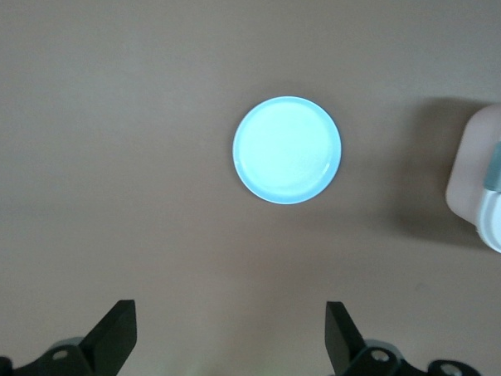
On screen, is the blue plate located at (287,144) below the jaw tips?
No.

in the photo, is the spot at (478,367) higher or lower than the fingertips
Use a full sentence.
The spot at (478,367) is lower in the photo.

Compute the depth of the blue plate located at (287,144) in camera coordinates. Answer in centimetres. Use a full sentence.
The range from the camera to the blue plate is 56.4 cm.

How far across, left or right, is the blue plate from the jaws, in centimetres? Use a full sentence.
I need to move sideways to line up with the blue plate, and the move is 7.4 cm to the right.

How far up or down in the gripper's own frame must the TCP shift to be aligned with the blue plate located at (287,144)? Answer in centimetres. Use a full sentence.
For the arm to point straight at the blue plate located at (287,144), its up/down shift in the gripper frame is 11.9 cm up.

